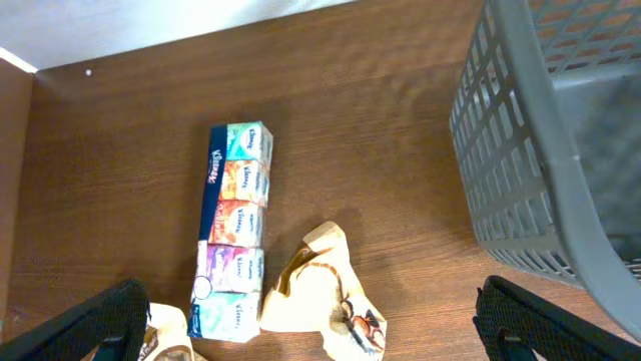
Question: Fingertips: closer than 70 centimeters to the multicolour tissue pack at pixel <227, 281>? Return a boolean.
Answer: True

Question: From the jaws, how far left or right is the beige snack wrapper at pixel <316, 301> (cm)?
Answer: The arm's lateral step to align the jaws with the beige snack wrapper at pixel <316, 301> is 0.5 centimeters left.

Question: Give me the depth of the beige snack wrapper at pixel <316, 301>. (Unit: cm)
Answer: The z-distance from the camera to the beige snack wrapper at pixel <316, 301> is 38.2 centimeters.

Question: Up or down in my own frame, to aim at the beige snack wrapper at pixel <316, 301>?
Answer: In my own camera frame, to point at the beige snack wrapper at pixel <316, 301> I have to go down.

